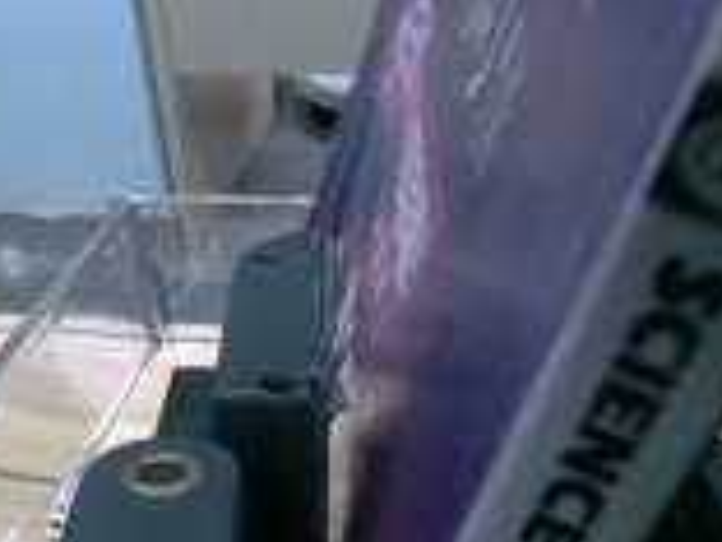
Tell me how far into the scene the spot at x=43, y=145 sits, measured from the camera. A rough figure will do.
161 centimetres.
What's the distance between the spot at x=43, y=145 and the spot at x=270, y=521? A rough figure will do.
163 centimetres.
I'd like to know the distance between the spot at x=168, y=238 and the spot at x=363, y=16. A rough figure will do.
125 centimetres.
